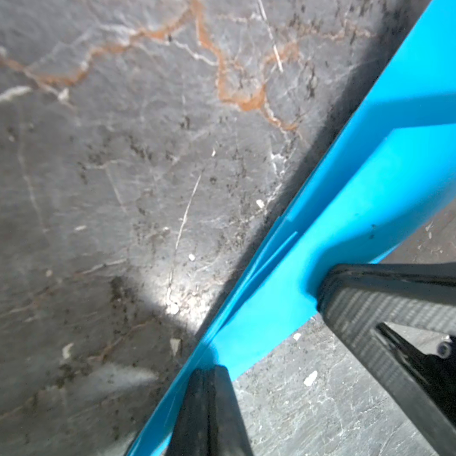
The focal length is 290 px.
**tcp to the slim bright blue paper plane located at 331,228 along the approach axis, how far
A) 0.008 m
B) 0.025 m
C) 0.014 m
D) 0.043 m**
B)

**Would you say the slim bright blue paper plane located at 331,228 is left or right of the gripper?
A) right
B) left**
A)

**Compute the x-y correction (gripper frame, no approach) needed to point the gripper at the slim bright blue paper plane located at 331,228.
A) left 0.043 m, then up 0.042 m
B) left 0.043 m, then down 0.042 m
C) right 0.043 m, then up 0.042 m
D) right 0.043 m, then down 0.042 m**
C)

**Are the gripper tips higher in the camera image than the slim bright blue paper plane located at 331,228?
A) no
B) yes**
A)

